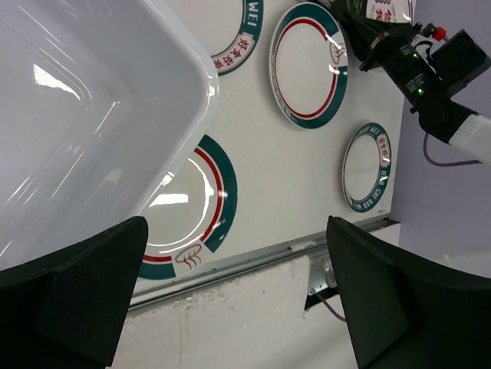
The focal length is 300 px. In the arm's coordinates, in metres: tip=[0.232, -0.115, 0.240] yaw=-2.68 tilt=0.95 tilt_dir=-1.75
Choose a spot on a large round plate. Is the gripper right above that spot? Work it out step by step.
Large round plate: at (189, 218)
Going straight down, the gripper lands at: (153, 192)
Error right in the picture ≈ 0.106 m
Error up in the picture ≈ -0.072 m
Picture right, in the arm's axes = (cos(yaw), sin(yaw)) = (cos(-2.68), sin(-2.68)) = (-0.895, -0.445)
Picture up, in the arm's axes = (-sin(yaw), cos(yaw)) = (0.445, -0.895)
Move = error right × picture right + error up × picture up = 0.106 × (-0.895, -0.445) + (-0.072) × (0.445, -0.895) = (-0.127, 0.017) m
Target = tip + move = (0.232, -0.115) + (-0.127, 0.017) = (0.105, -0.098) m
Distance to move = √((-0.127)² + 0.017²) = 0.128 m
Lined up (within 0.02 m)? 0.128 ≥ 0.02, so no
